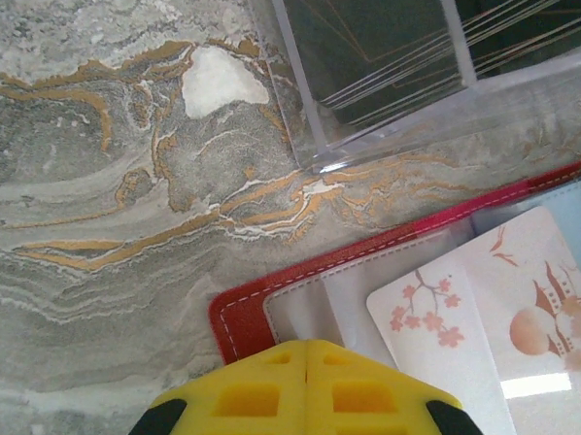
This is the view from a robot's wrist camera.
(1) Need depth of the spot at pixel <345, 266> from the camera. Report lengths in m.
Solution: Approx. 0.100 m
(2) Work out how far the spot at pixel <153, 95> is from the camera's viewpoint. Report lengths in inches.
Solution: Approx. 3.7 in
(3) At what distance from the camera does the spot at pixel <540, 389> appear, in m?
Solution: Approx. 0.100 m
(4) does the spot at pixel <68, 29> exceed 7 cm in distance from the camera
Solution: Yes
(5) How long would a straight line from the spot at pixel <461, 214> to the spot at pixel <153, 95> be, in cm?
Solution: Approx. 9.0 cm
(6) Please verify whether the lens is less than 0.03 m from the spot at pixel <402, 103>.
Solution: No
